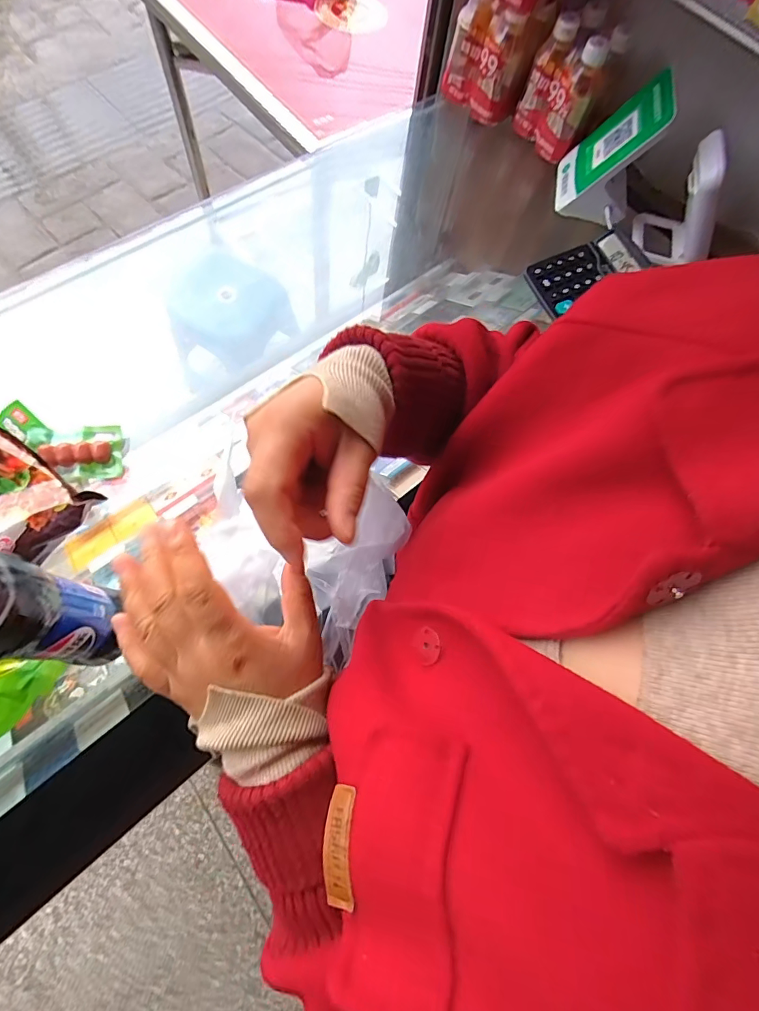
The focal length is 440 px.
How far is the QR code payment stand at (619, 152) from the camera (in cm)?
62.6
